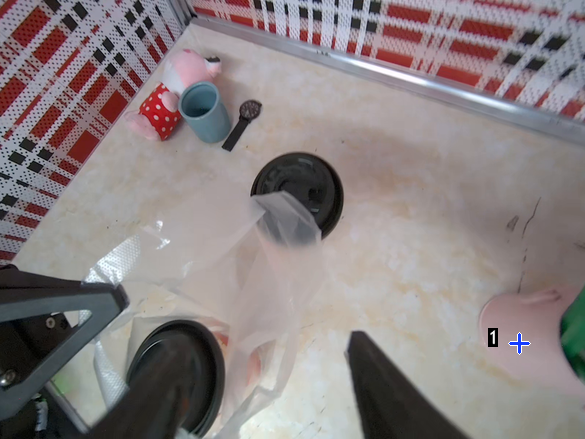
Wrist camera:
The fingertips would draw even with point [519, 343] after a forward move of 11.2 centimeters.
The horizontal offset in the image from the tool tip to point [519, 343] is 26.1 centimeters to the right.
